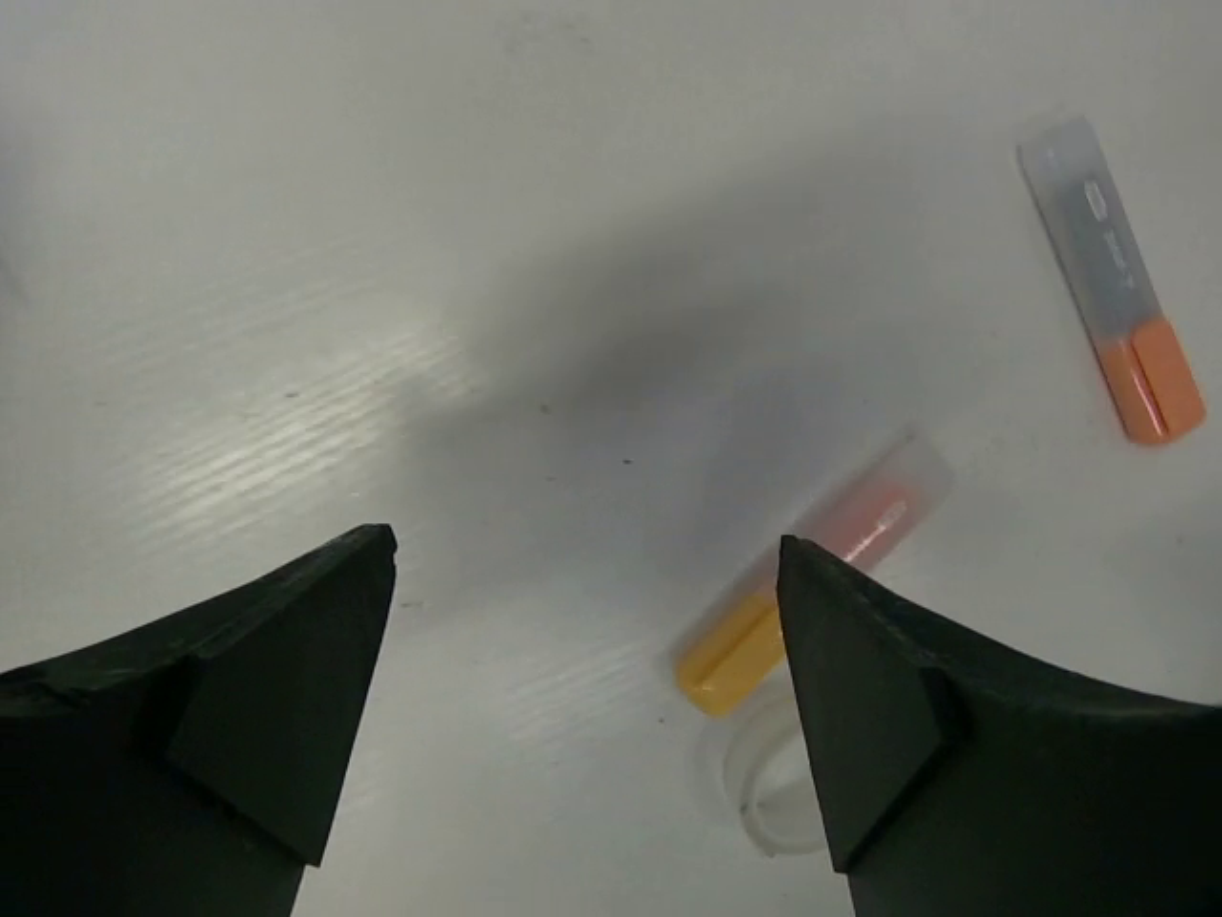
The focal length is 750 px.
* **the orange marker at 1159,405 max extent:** 11 centimetres
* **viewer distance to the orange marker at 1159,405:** 25 centimetres
